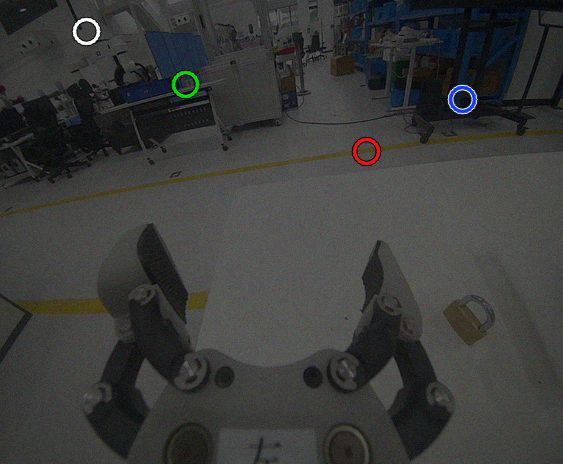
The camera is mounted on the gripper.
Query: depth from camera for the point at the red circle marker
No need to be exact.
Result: Roughly 2.0 m.
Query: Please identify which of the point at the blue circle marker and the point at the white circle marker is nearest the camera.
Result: The point at the blue circle marker, I think.
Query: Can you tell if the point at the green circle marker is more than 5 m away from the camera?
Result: no
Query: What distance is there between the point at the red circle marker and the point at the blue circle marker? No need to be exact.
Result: Looks like 1.4 m.
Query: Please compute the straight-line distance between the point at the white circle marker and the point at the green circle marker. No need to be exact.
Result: Roughly 5.0 m in a straight line.
